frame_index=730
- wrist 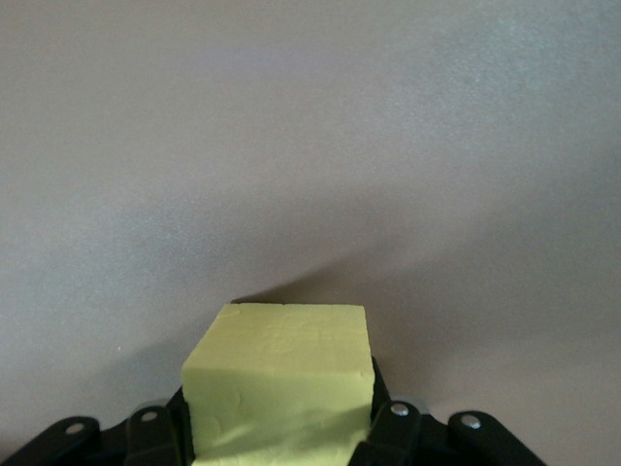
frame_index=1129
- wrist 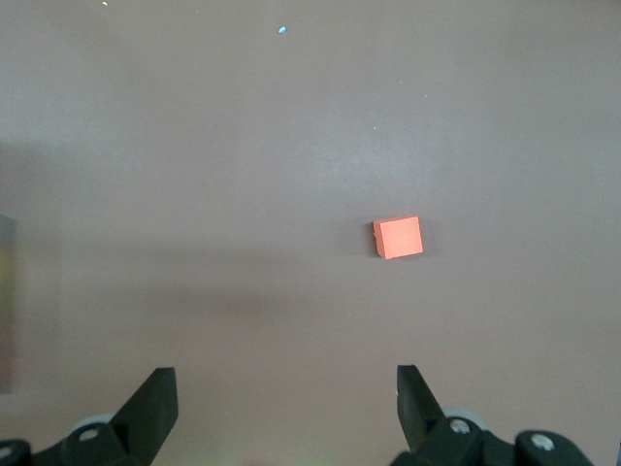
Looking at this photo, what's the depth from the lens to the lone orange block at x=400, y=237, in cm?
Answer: 59.8 cm
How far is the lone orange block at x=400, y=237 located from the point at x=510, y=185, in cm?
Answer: 23.3 cm
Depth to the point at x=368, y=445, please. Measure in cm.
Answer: 69.5 cm
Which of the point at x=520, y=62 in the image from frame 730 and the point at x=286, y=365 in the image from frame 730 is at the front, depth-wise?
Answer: the point at x=286, y=365 in the image from frame 730
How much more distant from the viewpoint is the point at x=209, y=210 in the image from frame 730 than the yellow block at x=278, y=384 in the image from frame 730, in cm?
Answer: 5.3 cm
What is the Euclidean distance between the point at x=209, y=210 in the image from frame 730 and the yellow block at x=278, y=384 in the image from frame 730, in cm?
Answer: 8.5 cm
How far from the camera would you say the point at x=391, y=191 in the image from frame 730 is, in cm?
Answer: 15.9 cm
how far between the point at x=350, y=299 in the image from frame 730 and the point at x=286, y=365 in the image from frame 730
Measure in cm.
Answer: 5.7 cm
